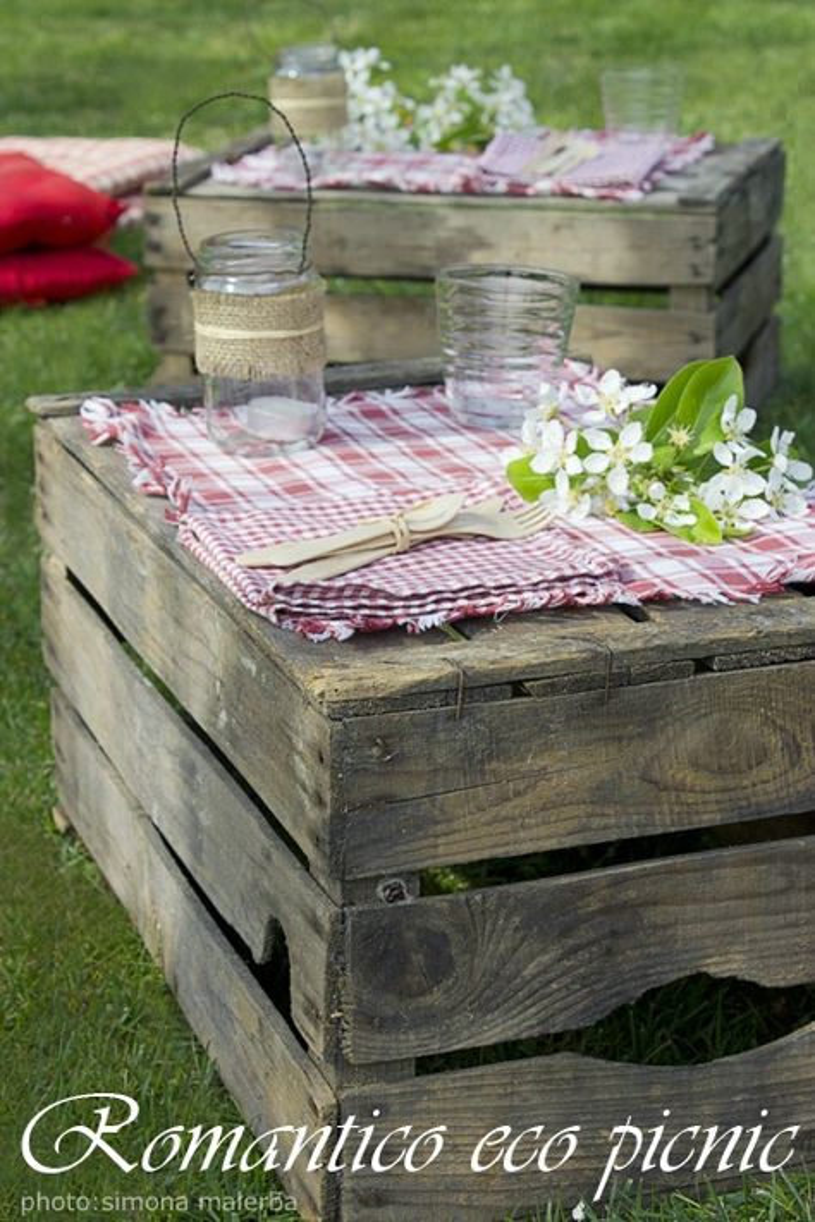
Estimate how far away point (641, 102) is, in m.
4.562
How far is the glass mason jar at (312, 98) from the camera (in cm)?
430.9
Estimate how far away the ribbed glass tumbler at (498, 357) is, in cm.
260.9
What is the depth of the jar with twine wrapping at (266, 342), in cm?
247.5
